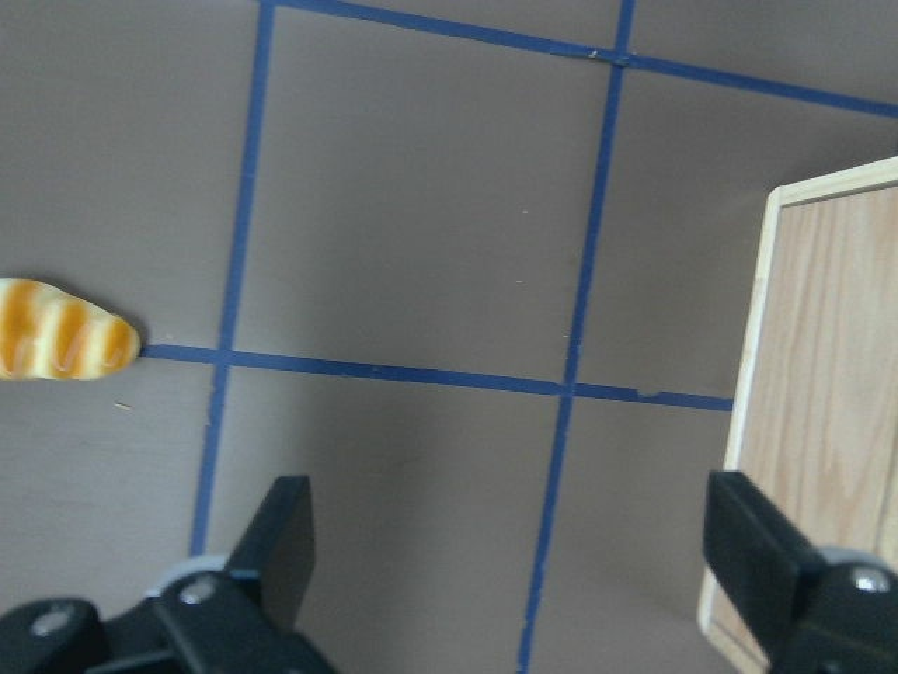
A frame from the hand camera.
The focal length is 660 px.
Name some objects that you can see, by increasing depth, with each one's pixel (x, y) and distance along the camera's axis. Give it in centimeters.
yellow and white toy: [47, 332], 38.7 cm
wooden tray: [814, 421], 41.0 cm

